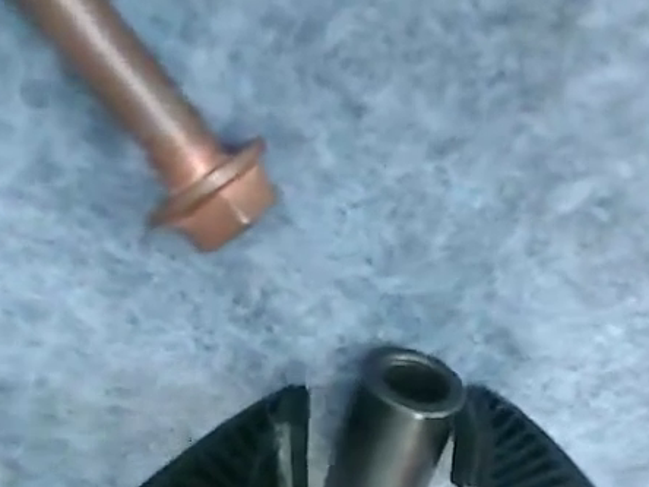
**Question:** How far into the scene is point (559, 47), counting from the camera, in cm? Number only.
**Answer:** 8.5

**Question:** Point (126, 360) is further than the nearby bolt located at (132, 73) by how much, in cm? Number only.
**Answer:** 3.3

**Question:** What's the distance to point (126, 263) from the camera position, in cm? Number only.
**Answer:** 10.9

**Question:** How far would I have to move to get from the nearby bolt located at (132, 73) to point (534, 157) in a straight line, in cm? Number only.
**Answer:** 5.4

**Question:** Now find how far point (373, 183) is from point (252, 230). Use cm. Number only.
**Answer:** 2.0

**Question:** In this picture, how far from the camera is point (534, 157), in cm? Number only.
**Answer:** 9.3

